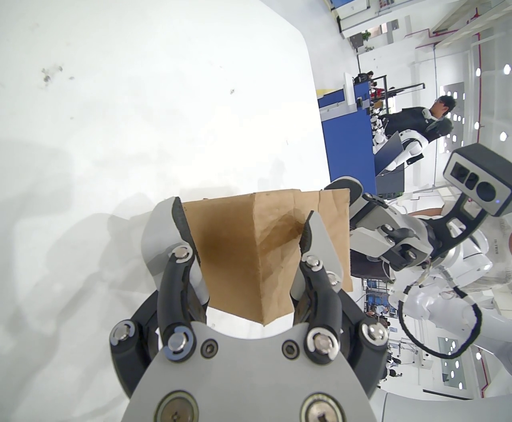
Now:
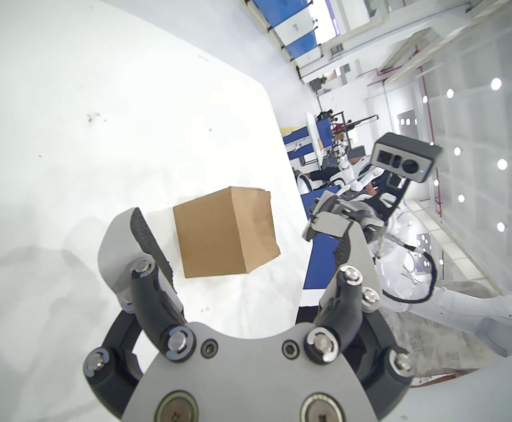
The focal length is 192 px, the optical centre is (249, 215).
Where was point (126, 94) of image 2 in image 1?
[109, 34]
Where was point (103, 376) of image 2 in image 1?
on the gripper
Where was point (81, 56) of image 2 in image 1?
out of view
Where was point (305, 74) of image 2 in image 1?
[347, 27]
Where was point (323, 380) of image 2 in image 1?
on the gripper
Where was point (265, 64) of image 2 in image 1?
[301, 11]
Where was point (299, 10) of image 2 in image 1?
out of view
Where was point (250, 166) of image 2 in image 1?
[279, 141]
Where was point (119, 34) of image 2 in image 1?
out of view
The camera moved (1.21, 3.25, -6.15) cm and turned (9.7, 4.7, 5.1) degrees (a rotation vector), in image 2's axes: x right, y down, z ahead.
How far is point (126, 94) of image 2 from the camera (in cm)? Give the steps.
Same point in image 1: (109, 34)
Lens distortion: too large to triangulate
Estimated depth ≈ 18.9 cm
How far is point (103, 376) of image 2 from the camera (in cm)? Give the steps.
Same point in image 1: it moves with the camera, so can't triangulate
Estimated depth ≈ 5.8 cm
